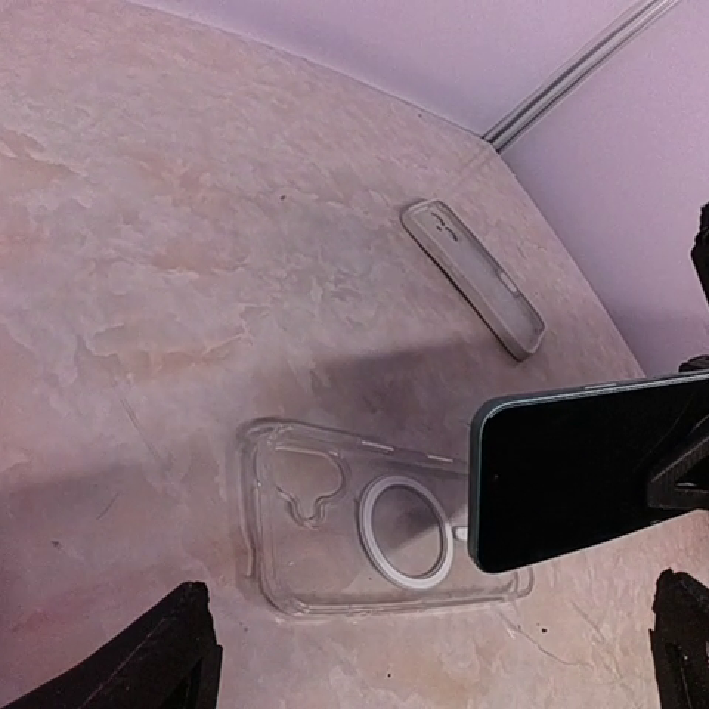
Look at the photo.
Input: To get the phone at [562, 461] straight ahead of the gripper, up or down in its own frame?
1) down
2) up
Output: 1
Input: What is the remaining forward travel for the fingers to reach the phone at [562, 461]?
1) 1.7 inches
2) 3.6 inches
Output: 2
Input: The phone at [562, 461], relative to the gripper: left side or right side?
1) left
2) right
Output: 2
